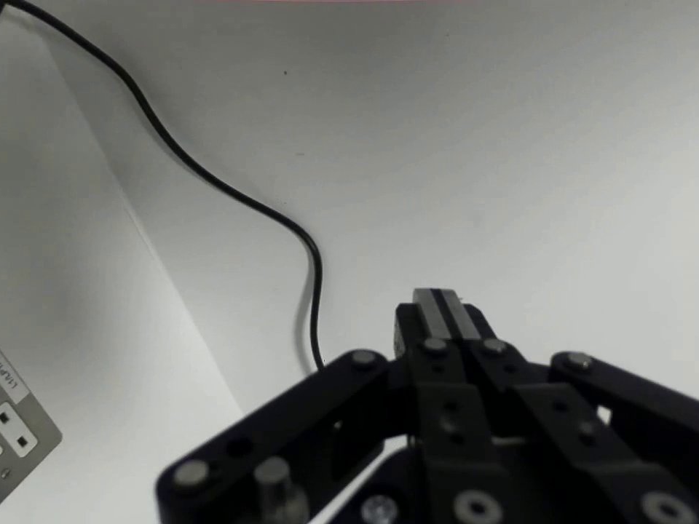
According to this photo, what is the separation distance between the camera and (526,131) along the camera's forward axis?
0.334 m

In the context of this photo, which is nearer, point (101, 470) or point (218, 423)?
point (101, 470)

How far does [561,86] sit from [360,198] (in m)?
0.157

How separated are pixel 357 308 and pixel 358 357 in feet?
1.062

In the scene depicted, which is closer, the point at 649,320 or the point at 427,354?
the point at 427,354

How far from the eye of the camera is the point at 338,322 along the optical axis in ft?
1.489

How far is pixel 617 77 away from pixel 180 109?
30.9cm

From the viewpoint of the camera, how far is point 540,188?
350mm

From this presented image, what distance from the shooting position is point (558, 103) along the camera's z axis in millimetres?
321

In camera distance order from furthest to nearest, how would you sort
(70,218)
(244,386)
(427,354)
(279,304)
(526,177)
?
(244,386) > (279,304) > (70,218) > (526,177) > (427,354)

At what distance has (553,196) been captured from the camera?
0.350 meters

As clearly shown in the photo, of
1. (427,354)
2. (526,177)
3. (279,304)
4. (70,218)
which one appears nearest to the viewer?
(427,354)

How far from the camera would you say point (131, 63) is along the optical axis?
38.5cm

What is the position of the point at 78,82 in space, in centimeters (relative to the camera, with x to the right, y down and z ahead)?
(-22.4, -14.9, 40.7)

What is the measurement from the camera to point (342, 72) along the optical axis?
0.347 m

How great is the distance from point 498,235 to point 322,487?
0.302 meters

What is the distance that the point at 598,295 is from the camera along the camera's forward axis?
37.6 centimetres

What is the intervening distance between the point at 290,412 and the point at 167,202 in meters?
0.383

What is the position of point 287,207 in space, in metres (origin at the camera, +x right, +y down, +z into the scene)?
(-0.052, -0.045, 0.411)

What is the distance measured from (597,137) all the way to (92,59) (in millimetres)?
381

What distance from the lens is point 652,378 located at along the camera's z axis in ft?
1.304

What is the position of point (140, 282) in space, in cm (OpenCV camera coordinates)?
(-19.3, 1.9, 45.5)

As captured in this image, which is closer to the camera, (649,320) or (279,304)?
(649,320)
